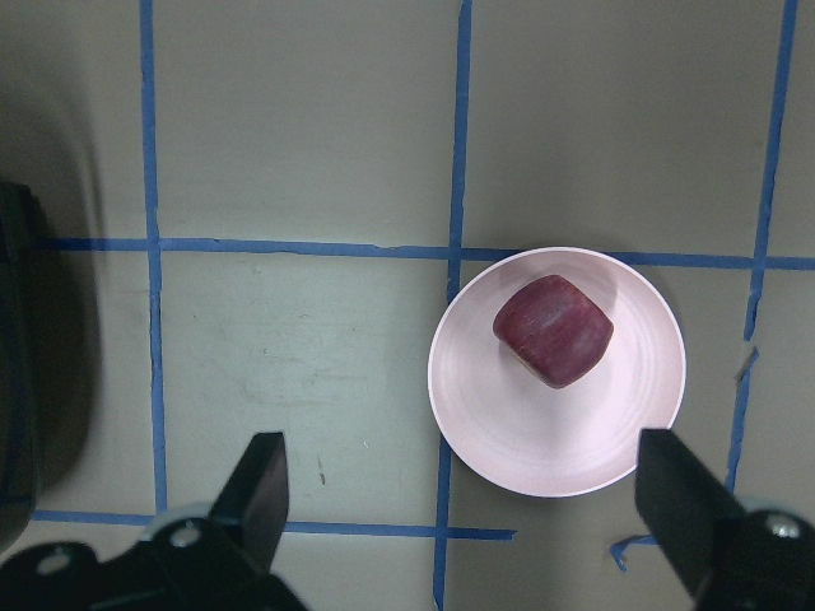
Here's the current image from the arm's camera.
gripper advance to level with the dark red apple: 9.7 inches.
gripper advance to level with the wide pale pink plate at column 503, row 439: 12.2 inches.
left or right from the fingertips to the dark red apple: Right.
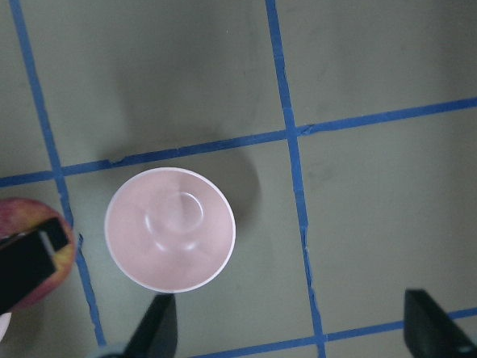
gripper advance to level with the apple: 4.1 inches.
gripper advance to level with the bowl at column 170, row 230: 9.4 inches.
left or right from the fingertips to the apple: Left.
